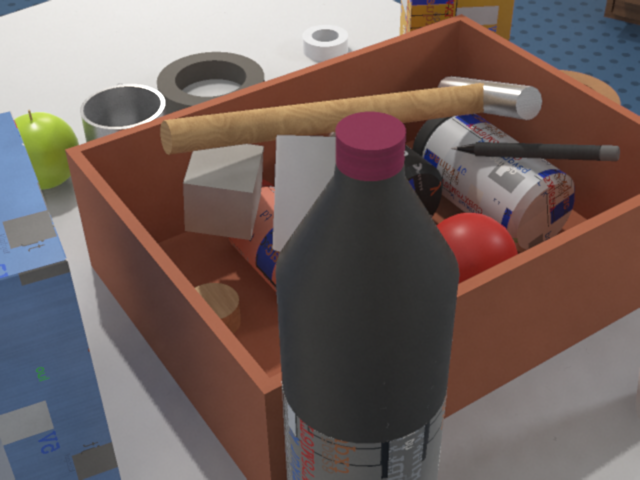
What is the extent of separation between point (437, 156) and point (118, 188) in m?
0.275

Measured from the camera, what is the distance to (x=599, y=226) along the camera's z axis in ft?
2.148

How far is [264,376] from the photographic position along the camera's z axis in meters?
0.551

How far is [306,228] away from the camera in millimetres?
432

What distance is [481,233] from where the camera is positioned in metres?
0.716

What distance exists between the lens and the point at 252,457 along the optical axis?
60.9 centimetres

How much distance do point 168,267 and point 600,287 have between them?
1.049 feet

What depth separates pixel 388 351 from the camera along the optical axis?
0.428m

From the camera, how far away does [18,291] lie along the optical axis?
49.4 cm

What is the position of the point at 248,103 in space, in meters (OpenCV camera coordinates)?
(-0.061, -0.116, 0.801)

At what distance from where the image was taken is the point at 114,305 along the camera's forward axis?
2.535 ft

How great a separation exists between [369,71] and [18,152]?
15.00 inches

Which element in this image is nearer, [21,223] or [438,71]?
[21,223]

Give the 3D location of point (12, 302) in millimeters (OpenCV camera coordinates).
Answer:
(-161, 33, 496)

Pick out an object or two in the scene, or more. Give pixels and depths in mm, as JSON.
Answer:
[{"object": "cube", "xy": [223, 190], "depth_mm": 705}, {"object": "jar", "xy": [497, 180], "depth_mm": 782}]

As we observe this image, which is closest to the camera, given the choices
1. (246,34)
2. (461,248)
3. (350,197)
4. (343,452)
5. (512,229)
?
(350,197)

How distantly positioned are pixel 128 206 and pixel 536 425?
1.215 ft

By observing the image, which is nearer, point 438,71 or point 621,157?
point 621,157
